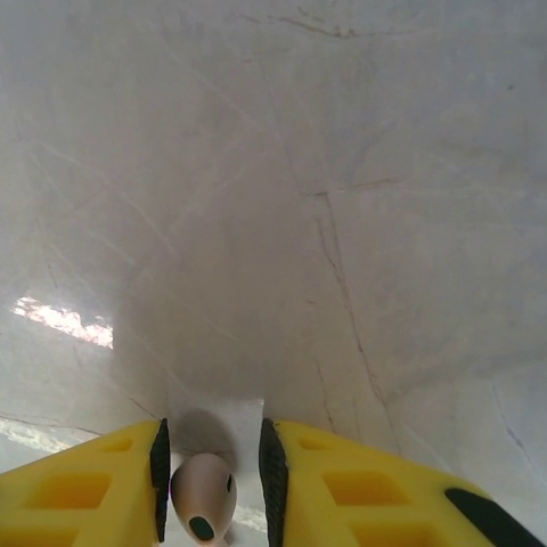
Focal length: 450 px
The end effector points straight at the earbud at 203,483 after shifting 0.003 m left and 0.005 m down.
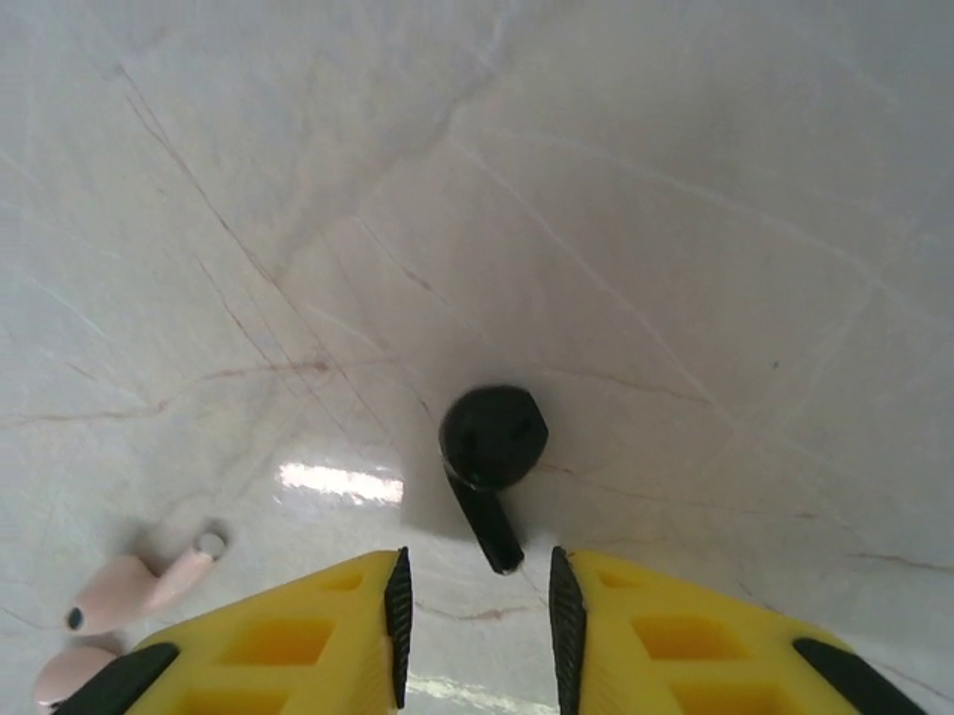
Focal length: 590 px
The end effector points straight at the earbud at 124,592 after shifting 0.070 m left and 0.020 m down.
